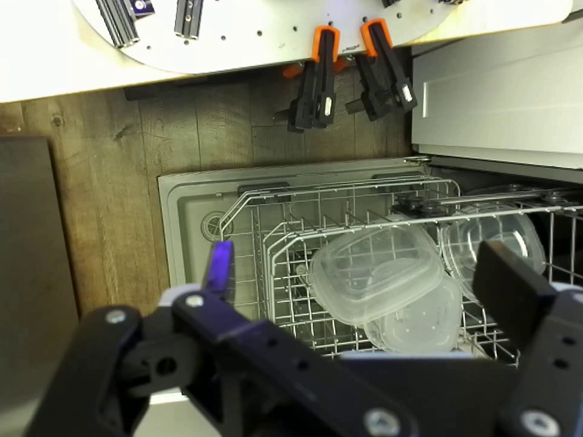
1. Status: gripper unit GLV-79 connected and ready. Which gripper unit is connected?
The connected gripper unit is GLV-79.
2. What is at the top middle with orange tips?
They are black clamps with orange tips.
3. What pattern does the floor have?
Brown wood grain planks
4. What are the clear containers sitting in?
The clear containers are sitting in a wire dishwasher rack.
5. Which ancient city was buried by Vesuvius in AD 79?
Pompeii
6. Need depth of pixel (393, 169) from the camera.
~1178 mm
